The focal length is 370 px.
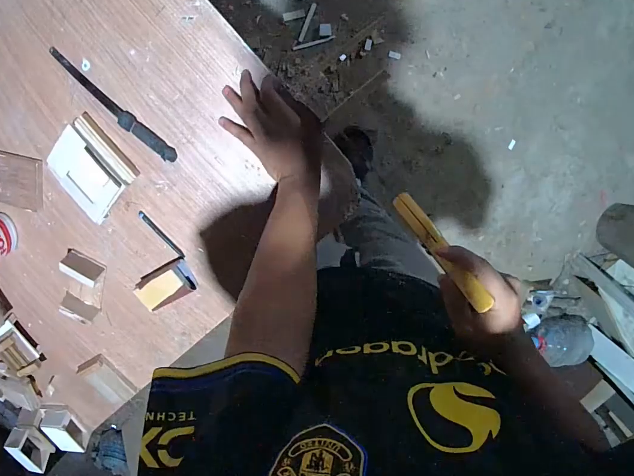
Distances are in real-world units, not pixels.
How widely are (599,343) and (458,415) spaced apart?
2.026 meters

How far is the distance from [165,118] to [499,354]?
53.2cm

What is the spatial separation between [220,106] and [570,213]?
1.676 metres

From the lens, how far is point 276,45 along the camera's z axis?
1.121m

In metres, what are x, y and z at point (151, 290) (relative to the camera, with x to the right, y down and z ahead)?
(-0.285, 0.090, 0.584)

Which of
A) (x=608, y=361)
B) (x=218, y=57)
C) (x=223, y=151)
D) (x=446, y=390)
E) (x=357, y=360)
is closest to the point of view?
(x=446, y=390)

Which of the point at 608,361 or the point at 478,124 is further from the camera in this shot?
the point at 608,361

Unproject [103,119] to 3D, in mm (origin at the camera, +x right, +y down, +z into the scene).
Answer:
(-340, -176, 485)

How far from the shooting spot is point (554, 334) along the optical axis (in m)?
1.529

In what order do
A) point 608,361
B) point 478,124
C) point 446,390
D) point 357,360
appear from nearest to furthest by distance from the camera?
1. point 446,390
2. point 357,360
3. point 478,124
4. point 608,361

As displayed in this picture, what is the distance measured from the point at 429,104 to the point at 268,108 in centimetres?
95.8

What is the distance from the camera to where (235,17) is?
3.583 feet

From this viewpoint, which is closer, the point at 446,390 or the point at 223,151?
the point at 446,390

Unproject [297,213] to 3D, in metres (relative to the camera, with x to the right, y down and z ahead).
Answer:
(-0.024, -0.029, 0.443)

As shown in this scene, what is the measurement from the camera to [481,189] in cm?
137.6

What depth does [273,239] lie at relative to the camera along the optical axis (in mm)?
423

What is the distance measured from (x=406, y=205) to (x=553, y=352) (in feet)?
5.270

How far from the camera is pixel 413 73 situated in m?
1.187

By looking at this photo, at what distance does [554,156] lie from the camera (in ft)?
4.365

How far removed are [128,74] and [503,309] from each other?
0.576 m

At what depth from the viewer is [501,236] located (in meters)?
1.466

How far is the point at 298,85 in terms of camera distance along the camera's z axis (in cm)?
117.8
